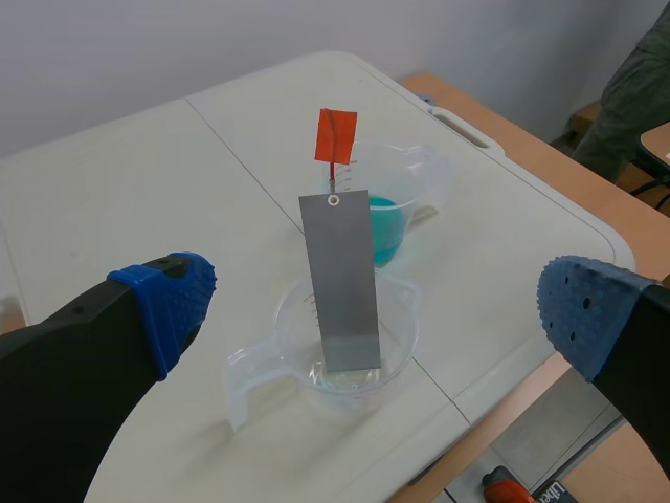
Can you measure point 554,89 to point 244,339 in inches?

67 inches

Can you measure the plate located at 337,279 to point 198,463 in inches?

6 inches

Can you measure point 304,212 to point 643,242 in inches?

29 inches

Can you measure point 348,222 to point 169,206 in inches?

10 inches

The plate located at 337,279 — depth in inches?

12 inches

